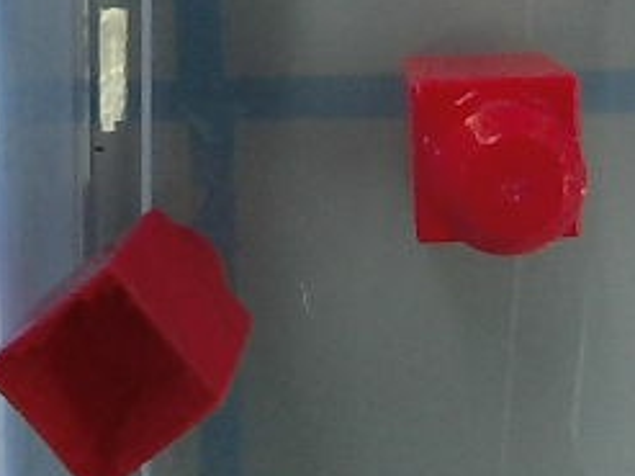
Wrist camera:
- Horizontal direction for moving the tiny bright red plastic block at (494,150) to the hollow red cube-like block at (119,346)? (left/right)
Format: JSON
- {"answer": "left"}
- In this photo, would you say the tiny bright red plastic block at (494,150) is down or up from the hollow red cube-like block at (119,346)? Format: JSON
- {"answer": "up"}
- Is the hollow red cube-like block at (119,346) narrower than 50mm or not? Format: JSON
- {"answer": true}
